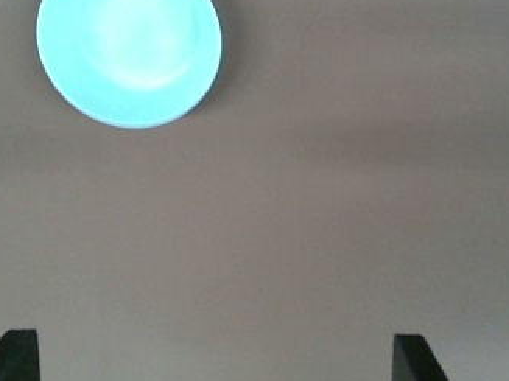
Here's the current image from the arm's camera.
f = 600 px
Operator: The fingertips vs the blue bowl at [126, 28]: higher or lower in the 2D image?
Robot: lower
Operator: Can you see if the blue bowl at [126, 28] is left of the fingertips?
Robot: yes
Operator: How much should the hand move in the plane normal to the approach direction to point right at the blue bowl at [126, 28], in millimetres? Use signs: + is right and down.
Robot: [-82, -99]
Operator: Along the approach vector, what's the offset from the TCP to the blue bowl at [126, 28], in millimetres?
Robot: 280
